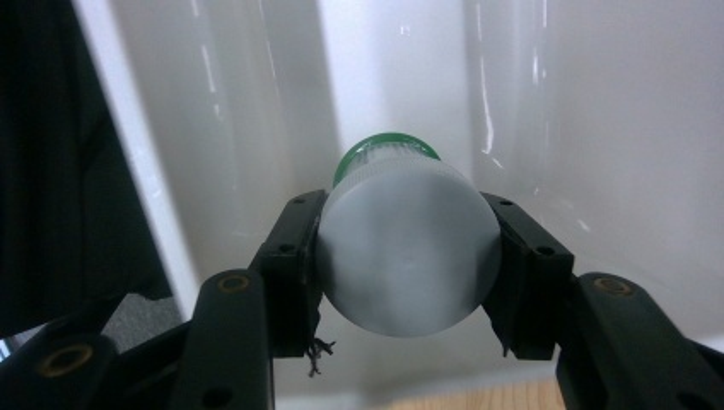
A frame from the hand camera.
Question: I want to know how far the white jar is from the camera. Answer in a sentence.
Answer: From where the picture was taken, the white jar is about 8.3 cm away.

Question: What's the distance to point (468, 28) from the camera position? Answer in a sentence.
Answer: From the viewpoint of this photo, point (468, 28) is 20.2 cm away.

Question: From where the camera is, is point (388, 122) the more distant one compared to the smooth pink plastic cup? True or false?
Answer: I can't spot any smooth pink plastic cup.

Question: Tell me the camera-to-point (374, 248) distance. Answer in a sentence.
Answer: The depth of point (374, 248) is 8.3 cm.

